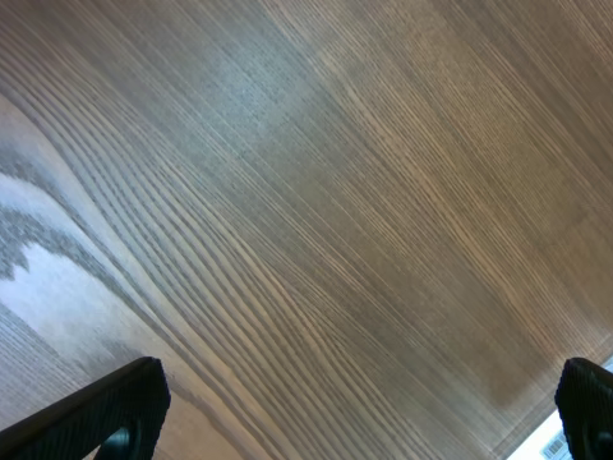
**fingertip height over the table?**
217 mm

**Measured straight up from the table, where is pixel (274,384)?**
0 mm

